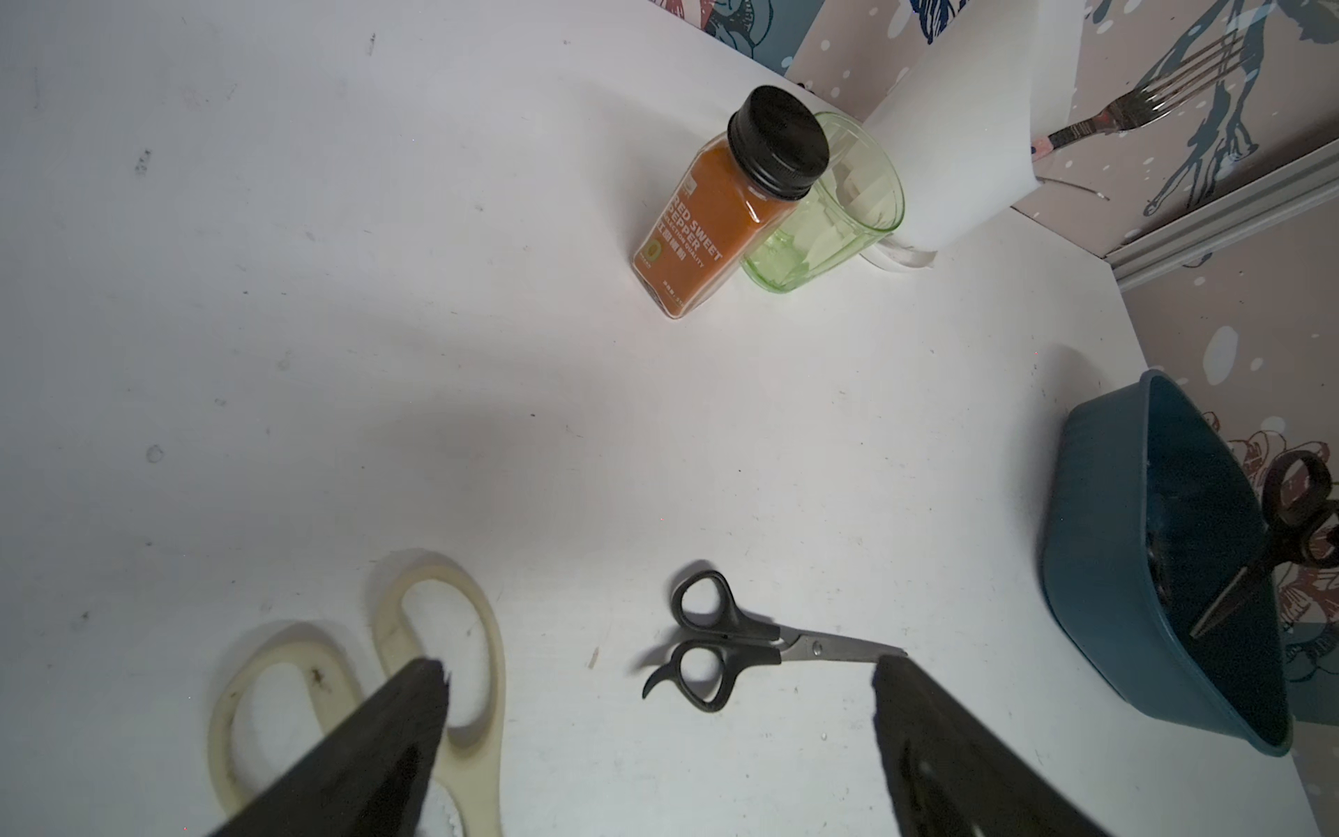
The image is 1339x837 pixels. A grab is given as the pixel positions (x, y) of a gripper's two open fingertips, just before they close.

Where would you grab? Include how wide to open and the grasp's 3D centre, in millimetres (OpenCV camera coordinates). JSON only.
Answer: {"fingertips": [[687, 126], [799, 239]], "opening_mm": 69, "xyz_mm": [38, -96, 214]}

